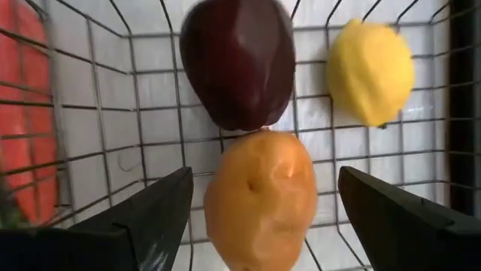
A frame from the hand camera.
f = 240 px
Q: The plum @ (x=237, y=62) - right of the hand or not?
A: nope
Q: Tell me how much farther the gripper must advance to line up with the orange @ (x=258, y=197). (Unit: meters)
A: Around 0.009m to go.
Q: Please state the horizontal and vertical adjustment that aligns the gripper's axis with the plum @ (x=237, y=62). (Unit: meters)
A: You'd move 0.014m to the left and 0.048m up.
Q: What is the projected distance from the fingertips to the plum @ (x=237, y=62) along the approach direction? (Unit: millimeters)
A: The plum @ (x=237, y=62) is 23mm ahead.
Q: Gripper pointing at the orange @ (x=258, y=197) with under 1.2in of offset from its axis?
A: yep
